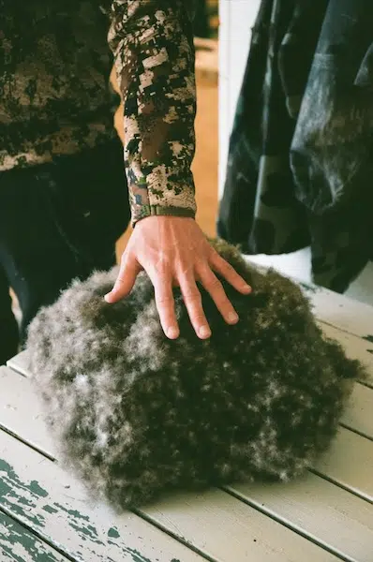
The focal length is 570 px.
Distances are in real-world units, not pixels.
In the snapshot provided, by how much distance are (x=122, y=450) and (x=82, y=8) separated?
1.94ft

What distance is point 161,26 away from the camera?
67 centimetres

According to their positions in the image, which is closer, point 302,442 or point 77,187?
point 302,442

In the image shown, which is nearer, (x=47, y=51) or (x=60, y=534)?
(x=60, y=534)

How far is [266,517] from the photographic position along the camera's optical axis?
632mm

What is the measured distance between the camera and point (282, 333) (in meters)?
0.66

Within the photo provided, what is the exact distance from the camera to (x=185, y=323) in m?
0.64

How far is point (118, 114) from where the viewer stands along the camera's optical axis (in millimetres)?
2496

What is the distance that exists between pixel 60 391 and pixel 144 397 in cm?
10

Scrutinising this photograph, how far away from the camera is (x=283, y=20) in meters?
0.92

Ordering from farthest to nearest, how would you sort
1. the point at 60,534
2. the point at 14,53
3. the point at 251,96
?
the point at 251,96 > the point at 14,53 > the point at 60,534

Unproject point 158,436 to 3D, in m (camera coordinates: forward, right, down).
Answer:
(0.62, -0.03, 0.17)

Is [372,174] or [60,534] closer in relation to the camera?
[60,534]

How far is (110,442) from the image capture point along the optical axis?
61 centimetres

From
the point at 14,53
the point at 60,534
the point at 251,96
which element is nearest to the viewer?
the point at 60,534

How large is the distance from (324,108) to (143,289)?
403mm

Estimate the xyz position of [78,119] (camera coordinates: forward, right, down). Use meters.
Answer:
(0.84, -0.16, -0.24)

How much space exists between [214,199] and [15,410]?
1.53m

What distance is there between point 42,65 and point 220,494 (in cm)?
61

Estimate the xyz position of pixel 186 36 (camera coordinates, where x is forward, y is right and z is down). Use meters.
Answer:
(0.69, 0.00, -0.30)

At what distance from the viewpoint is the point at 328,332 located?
0.91m

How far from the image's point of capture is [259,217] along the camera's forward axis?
1.03 m

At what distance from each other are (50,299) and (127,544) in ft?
1.32
